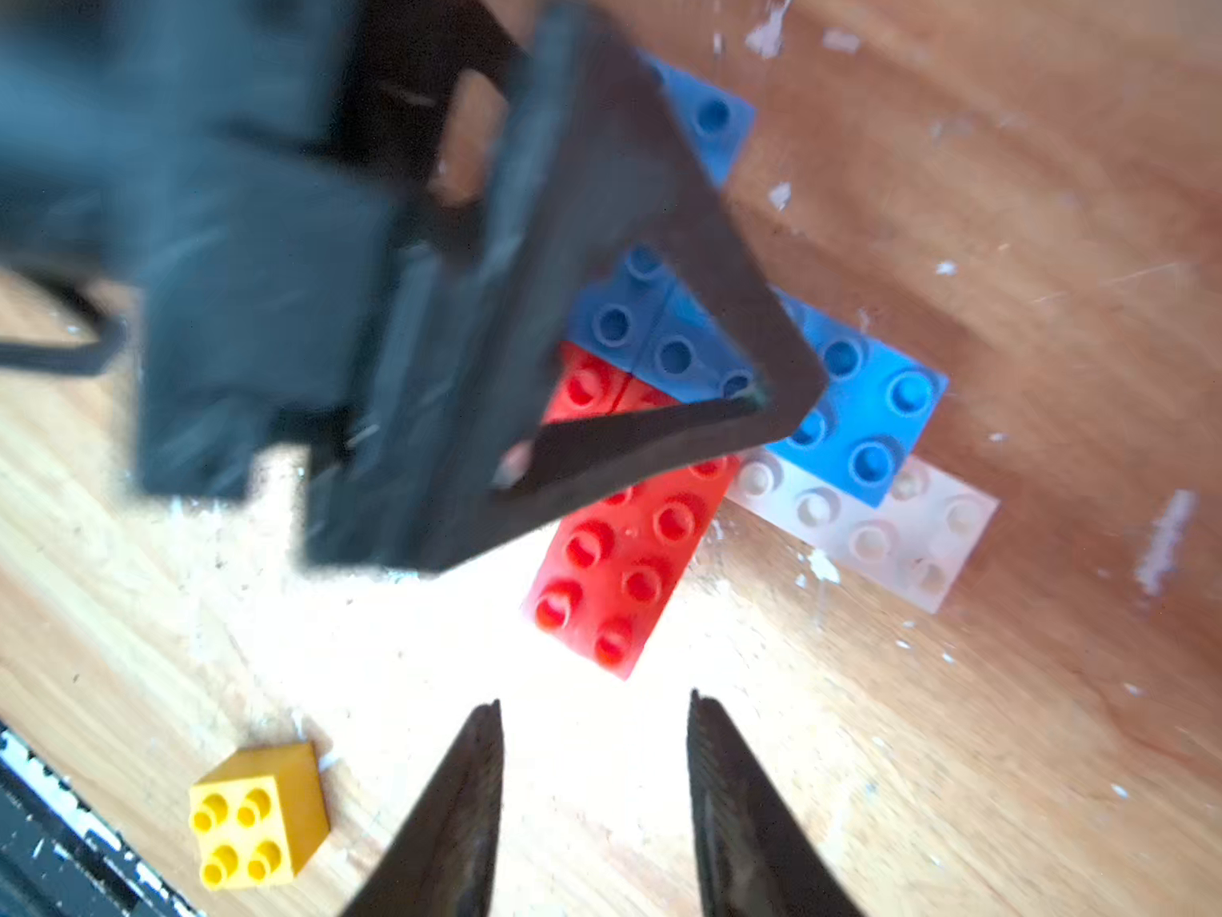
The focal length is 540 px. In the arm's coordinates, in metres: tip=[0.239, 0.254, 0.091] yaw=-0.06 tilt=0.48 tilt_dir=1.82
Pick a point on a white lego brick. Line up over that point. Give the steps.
White lego brick: pixel (908, 542)
Where the gripper would land: (627, 640)
Gap right in the picture ≈ 0.082 m
Gap up in the picture ≈ 0.018 m
Picture right, in the arm's axes = (cos(yaw), sin(yaw)) = (cos(-0.06), sin(-0.06)) = (0.998, -0.060)
Picture up, in the arm's axes = (-sin(yaw), cos(yaw)) = (0.060, 0.998)
Move = gap right × picture right + gap up × picture up = 0.082 × (0.998, -0.060) + 0.018 × (0.060, 0.998) = (0.083, 0.013) m
New position = tip + move = (0.239, 0.254) + (0.083, 0.013) = (0.322, 0.267) m
Length of the move = √(0.083² + 0.013²) = 0.084 m
Already lined up (within 0.02 m)? 0.084 ≥ 0.02, so no
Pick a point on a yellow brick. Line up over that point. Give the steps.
Yellow brick: pixel (257, 805)
Where the gripper would land: (627, 640)
Gap right in the picture ≈ -0.120 m
Gap up in the picture ≈ -0.064 m
Picture right, in the arm's axes = (cos(yaw), sin(yaw)) = (cos(-0.06), sin(-0.06)) = (0.998, -0.060)
Picture up, in the arm's axes = (-sin(yaw), cos(yaw)) = (0.060, 0.998)
Move = gap right × picture right + gap up × picture up = -0.120 × (0.998, -0.060) + (-0.064) × (0.060, 0.998) = (-0.124, -0.057) m
New position = tip + move = (0.239, 0.254) + (-0.124, -0.057) = (0.115, 0.197) m
Length of the move = √((-0.124)² + (-0.057)²) = 0.136 m
Already lined up (within 0.02 m)? 0.136 ≥ 0.02, so no
